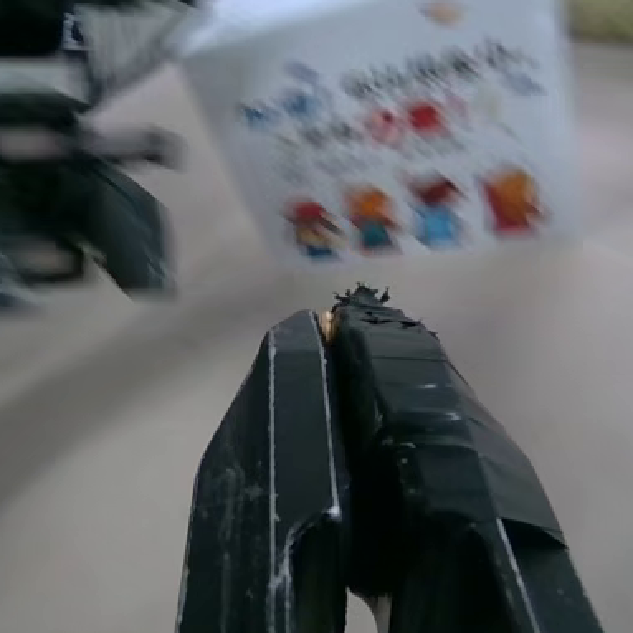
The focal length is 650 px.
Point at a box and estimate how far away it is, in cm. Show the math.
Pixel: (377, 66)
Edge pixels: (202, 107), (568, 51)
Size in the image = sqrt((568 - 202)**2 + (107 - 51)**2) = 370 px
True size ~ 15.8 cm
Depth = focal length * true size / size in the image = 650 * 15.8 / 370 = 27.8 cm
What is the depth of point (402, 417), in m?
0.065
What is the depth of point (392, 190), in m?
0.312
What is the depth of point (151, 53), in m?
0.231
